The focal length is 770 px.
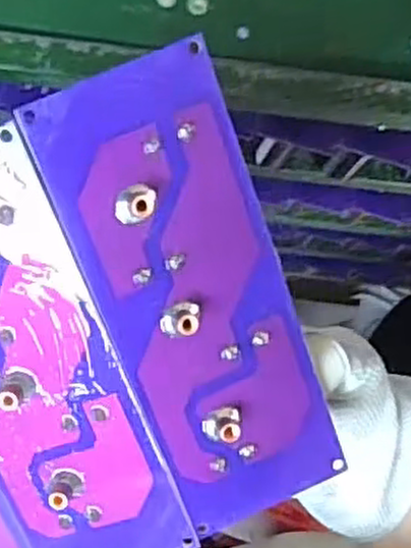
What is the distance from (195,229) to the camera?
0.222 metres

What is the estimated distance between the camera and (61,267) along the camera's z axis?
0.214 metres

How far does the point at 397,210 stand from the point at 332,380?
417mm

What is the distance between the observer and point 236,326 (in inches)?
9.02

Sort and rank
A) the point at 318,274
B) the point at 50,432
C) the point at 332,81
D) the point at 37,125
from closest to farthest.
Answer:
the point at 37,125
the point at 50,432
the point at 332,81
the point at 318,274

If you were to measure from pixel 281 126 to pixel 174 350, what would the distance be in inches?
11.61

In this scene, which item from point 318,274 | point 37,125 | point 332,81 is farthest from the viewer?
point 318,274

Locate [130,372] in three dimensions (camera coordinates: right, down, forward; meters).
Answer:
(-0.022, 0.029, 0.221)

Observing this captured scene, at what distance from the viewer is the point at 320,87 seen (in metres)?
0.438

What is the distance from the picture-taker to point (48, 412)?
22.6 centimetres

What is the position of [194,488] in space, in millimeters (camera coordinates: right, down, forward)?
(-3, 66, 231)

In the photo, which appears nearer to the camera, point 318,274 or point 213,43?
point 213,43

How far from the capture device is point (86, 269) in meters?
0.214

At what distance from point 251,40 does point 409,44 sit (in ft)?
0.300

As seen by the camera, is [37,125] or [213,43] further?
[213,43]

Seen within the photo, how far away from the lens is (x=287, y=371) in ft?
0.769

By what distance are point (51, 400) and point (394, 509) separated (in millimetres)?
165

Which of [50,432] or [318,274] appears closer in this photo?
[50,432]

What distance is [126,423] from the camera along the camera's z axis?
225mm

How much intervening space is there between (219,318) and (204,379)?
0.019m

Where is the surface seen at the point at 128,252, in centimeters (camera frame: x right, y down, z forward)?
(-2.2, -0.6, 21.8)

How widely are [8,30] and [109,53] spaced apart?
0.177 feet

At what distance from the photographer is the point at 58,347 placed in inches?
8.67
